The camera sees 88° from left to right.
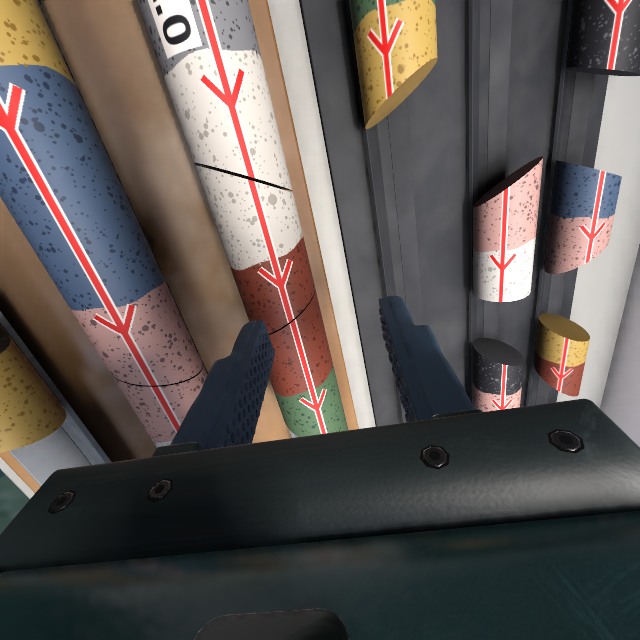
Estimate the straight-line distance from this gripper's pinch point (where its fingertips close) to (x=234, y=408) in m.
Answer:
0.063

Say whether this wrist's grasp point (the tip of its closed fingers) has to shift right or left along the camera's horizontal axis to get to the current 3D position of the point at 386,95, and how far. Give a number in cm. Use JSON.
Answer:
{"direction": "right", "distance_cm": 3.3}

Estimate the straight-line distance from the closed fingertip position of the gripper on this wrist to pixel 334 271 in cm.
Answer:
10.0

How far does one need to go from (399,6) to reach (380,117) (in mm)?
52

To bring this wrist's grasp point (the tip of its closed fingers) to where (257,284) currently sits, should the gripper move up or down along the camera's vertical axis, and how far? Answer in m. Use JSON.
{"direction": "up", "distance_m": 0.021}

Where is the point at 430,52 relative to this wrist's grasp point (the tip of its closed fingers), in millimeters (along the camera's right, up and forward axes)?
(54, 138, 13)

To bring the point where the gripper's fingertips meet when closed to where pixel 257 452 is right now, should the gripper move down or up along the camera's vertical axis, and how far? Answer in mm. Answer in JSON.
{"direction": "down", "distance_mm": 23}

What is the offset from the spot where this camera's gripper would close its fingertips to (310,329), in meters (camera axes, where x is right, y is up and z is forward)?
(-0.007, -0.002, 0.030)

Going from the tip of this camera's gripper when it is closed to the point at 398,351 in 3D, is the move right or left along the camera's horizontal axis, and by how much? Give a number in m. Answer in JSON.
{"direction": "right", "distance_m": 0.023}

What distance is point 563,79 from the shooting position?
0.776ft

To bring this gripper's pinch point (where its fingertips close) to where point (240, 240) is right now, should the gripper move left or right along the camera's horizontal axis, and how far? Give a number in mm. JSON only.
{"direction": "left", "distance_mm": 39}

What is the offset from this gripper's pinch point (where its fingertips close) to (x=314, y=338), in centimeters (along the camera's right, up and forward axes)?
(-0.5, -0.7, 3.4)

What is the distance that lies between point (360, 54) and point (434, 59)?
0.127 ft

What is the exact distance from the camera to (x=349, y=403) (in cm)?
28.2

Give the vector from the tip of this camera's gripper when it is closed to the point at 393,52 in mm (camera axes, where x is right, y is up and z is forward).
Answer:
(34, 135, 10)

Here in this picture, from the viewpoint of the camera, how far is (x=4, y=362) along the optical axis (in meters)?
0.150

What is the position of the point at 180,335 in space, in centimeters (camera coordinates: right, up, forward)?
(-7.2, -0.8, 16.9)

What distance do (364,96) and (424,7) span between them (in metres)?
0.044

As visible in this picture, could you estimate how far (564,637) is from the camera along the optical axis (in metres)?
0.034

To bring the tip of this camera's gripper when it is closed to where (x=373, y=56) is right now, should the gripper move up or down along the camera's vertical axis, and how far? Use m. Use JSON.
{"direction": "up", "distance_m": 0.137}
